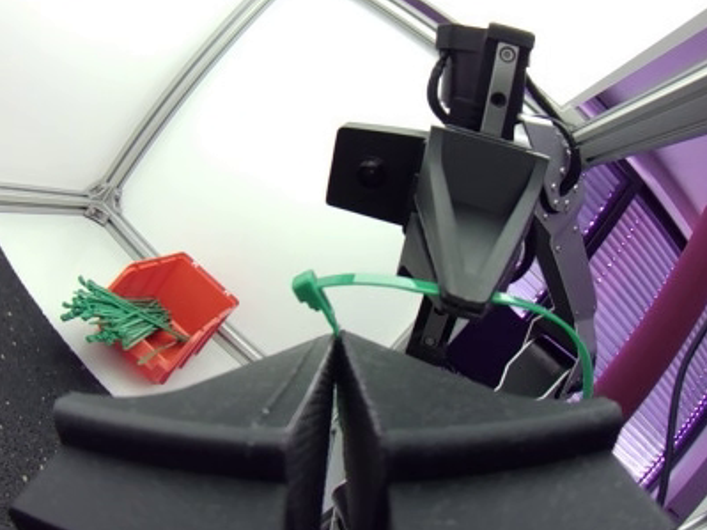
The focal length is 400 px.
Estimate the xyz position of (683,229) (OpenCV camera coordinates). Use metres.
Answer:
(2.295, -0.189, 2.094)

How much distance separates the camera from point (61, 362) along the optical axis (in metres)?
0.389

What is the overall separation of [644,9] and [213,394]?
0.594 meters

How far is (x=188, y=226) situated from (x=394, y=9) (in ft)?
2.065

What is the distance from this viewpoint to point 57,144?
1.868ft

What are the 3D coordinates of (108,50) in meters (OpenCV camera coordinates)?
(-0.420, -0.363, 0.525)

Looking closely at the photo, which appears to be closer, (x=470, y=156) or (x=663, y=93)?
(x=470, y=156)

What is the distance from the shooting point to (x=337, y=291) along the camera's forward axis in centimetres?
79.4

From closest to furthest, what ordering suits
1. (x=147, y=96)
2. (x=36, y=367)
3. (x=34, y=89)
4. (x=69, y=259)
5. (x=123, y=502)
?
(x=123, y=502) → (x=36, y=367) → (x=34, y=89) → (x=69, y=259) → (x=147, y=96)

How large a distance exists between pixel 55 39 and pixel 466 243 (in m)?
0.646

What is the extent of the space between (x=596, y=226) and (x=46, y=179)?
8.926 feet

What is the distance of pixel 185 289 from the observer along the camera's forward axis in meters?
0.687

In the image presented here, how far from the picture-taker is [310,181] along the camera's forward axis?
77.7 cm

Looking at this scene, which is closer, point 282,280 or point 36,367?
point 36,367

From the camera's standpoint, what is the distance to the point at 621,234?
7.644 feet

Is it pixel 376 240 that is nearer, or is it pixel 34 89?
pixel 34 89

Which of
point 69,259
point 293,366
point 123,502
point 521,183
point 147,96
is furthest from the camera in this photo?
point 147,96

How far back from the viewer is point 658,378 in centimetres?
176.5

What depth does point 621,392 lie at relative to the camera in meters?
1.823

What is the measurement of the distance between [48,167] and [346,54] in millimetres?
645

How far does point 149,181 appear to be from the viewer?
0.795 m

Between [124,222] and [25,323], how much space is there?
44.9 cm

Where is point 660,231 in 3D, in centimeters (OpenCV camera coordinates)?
(223.1, -19.3, 229.5)
